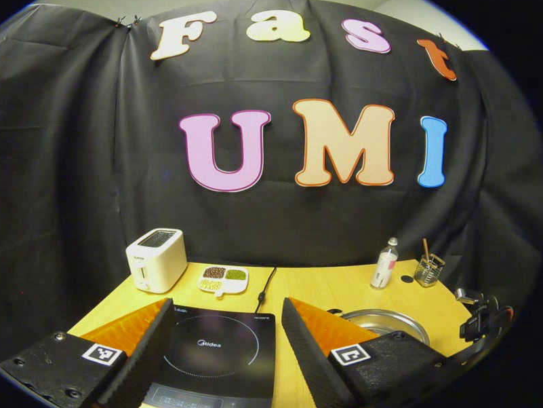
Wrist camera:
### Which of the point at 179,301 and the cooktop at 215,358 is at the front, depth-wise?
cooktop at 215,358

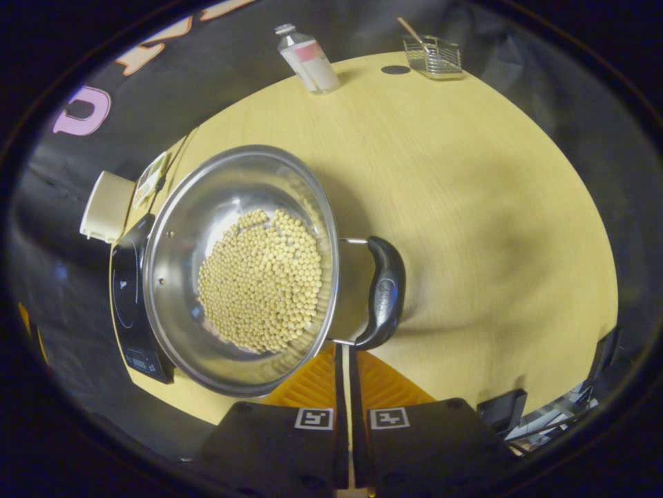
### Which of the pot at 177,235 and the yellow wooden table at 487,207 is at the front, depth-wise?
yellow wooden table

